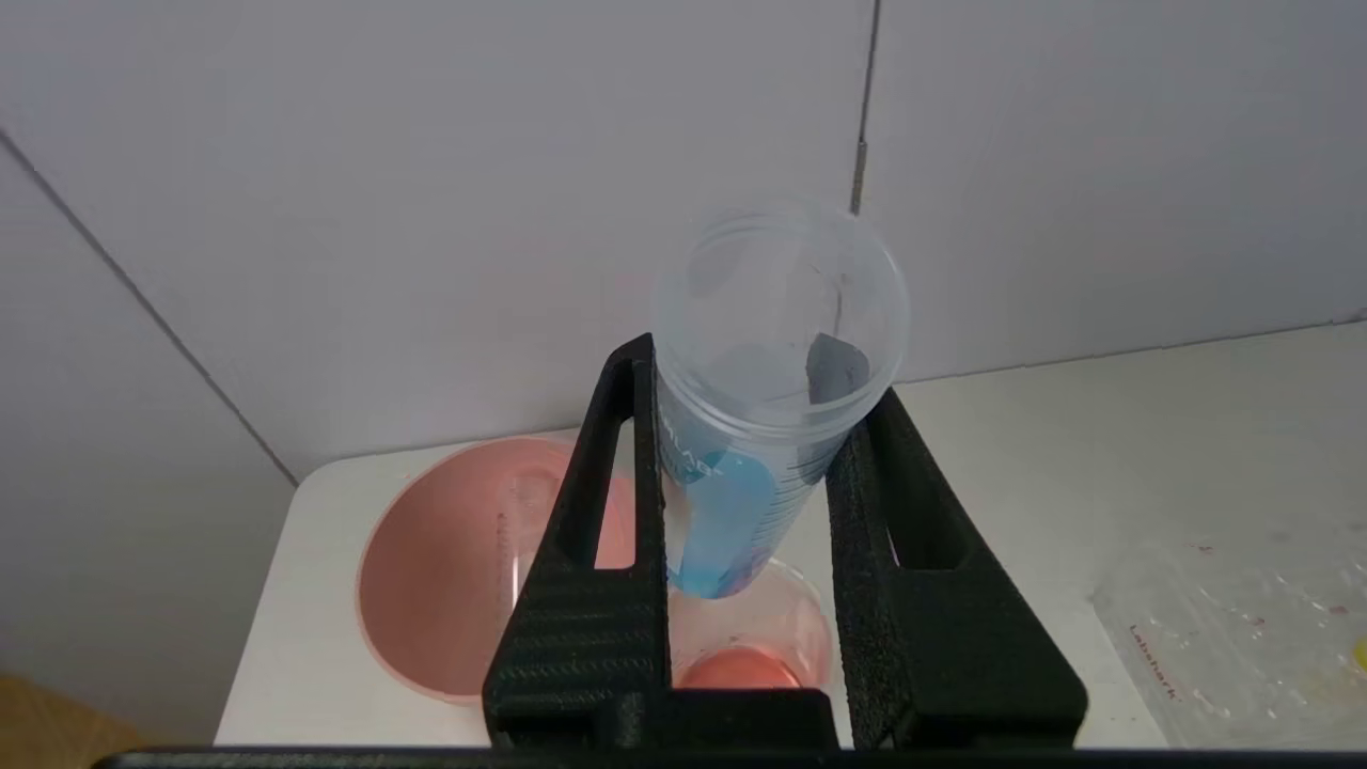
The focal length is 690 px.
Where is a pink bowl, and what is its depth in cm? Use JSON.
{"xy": [462, 524], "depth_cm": 40.9}
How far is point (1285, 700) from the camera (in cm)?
33.9
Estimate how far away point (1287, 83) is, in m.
0.363
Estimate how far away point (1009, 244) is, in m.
0.422
